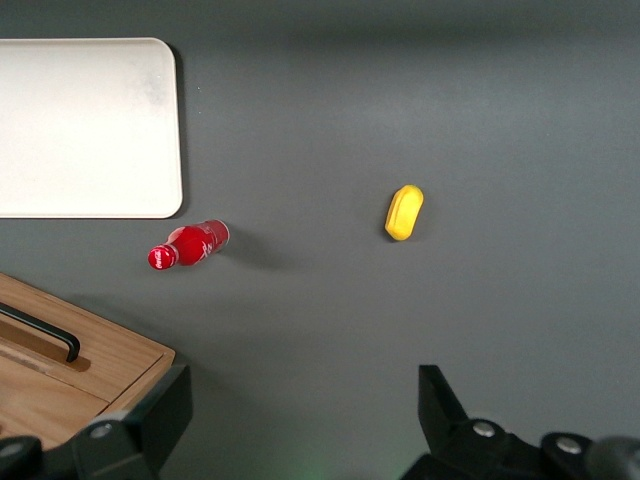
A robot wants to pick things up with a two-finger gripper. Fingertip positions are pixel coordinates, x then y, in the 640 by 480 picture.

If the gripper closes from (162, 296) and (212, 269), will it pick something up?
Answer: No

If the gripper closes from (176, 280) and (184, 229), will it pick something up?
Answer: Yes

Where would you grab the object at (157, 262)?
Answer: [[168, 281], [175, 225]]

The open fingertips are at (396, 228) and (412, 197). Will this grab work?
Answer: No

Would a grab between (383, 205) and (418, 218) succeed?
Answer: Yes

